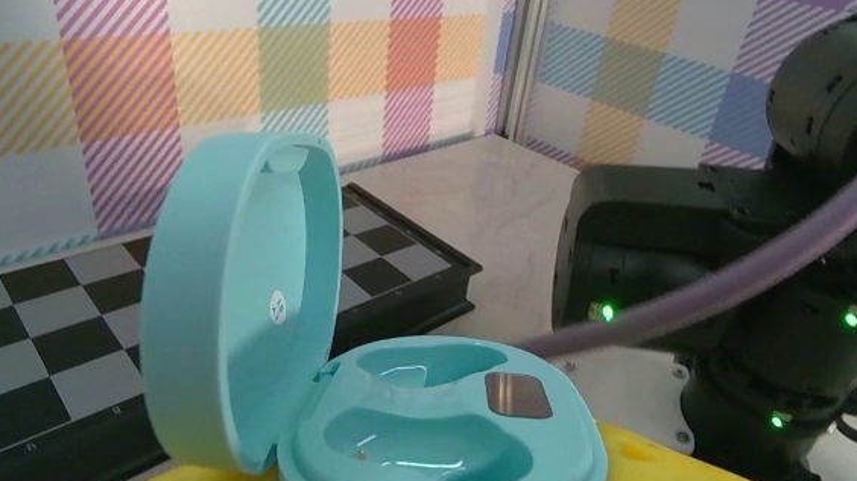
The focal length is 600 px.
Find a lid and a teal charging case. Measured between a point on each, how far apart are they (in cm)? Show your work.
Lid: pixel (277, 251), depth ≈ 8.9 cm
Teal charging case: pixel (439, 463), depth ≈ 7.2 cm
Gap in the image plane ≈ 3.5 cm
Depth gap = 8.9 − 7.2 = 1.7 cm
Straight-line distance = √(gap in the image plane² + depth gap²) = √(3.5² + 1.7²) = 3.9 cm
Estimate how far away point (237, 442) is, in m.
0.059
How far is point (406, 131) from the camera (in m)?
0.803
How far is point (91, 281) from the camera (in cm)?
40.9
